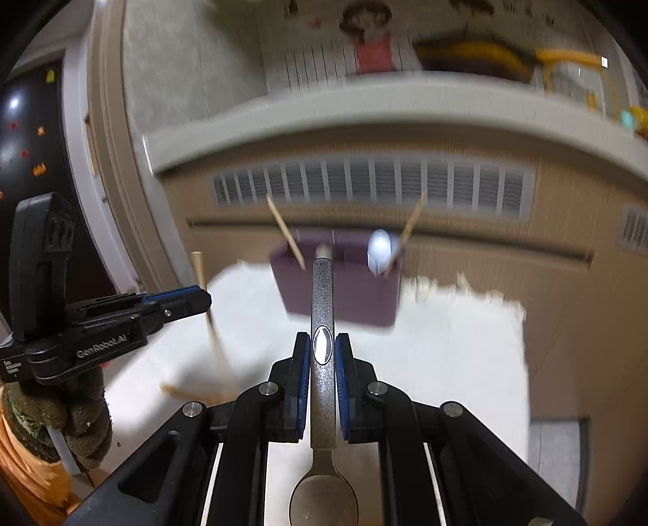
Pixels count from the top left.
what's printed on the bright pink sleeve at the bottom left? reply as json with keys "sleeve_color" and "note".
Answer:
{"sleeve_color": "orange", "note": "the sleeve at the bottom left is orange, not bright pink, and no clear print can be made out on it"}
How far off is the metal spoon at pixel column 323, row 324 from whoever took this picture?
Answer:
Around 11.6 cm.
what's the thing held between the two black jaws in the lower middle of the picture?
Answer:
a metal spoon
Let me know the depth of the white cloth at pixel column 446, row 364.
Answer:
Around 27.7 cm.
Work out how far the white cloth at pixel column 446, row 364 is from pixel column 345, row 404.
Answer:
Around 26.2 cm.
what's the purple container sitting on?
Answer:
a white cloth
